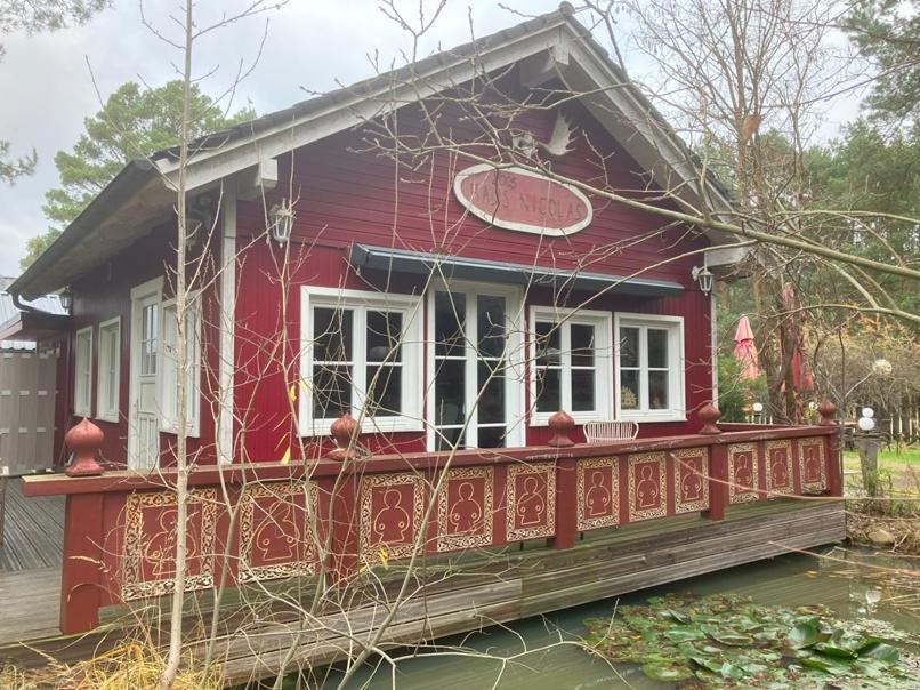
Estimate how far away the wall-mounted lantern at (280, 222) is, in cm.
598.8
